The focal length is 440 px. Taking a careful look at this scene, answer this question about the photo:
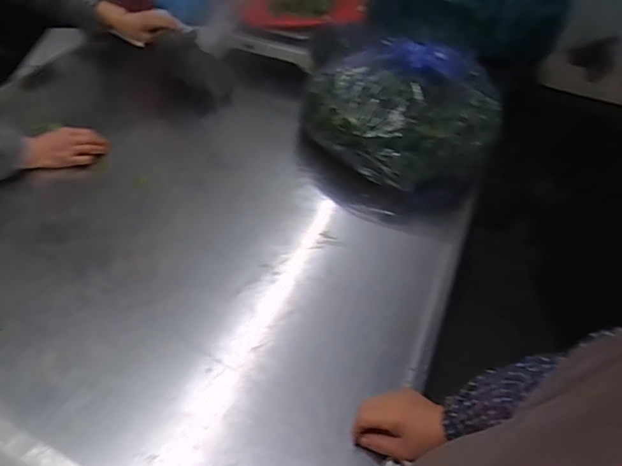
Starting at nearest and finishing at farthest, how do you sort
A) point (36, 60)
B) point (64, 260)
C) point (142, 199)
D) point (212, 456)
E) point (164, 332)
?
point (212, 456) → point (164, 332) → point (64, 260) → point (142, 199) → point (36, 60)

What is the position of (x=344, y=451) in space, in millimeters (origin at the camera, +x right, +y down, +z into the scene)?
(43, 280, 565)

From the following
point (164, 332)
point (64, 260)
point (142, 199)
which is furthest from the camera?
point (142, 199)

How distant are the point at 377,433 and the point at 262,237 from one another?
38.8cm

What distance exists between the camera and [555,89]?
1775 millimetres

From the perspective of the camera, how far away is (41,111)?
1.451 metres

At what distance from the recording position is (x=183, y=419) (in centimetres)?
58.1

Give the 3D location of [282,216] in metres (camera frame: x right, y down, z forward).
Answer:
(-0.055, -0.031, 0.841)

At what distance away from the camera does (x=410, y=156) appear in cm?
86.1

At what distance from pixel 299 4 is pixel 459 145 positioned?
580 millimetres

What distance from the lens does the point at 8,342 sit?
2.152ft

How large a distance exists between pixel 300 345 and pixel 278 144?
71.9 cm

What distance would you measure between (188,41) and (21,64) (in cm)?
73.5

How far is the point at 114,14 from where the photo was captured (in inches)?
39.37

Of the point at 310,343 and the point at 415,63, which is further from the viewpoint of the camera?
the point at 415,63

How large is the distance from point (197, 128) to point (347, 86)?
486 millimetres

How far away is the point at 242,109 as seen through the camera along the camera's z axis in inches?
47.34

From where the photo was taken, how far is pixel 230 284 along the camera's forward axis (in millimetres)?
724

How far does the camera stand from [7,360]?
631 millimetres

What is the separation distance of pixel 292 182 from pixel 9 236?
0.535 m

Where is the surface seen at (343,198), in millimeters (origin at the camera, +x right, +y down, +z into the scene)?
(78, -83, 1053)

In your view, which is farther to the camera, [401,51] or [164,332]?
[401,51]

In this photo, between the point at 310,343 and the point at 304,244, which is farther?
the point at 304,244
